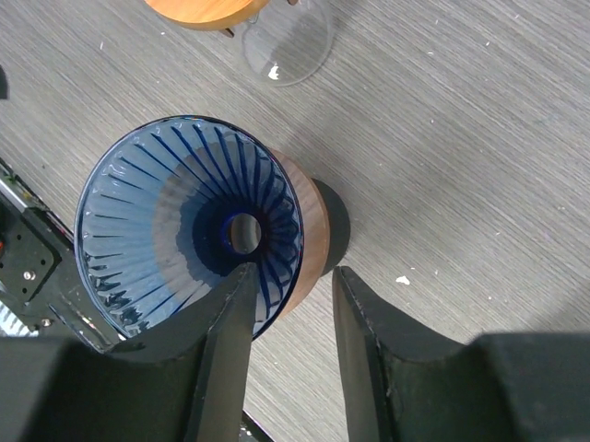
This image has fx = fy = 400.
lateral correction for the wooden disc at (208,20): Left
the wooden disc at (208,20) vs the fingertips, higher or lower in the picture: Higher
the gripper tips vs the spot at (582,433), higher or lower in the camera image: Higher
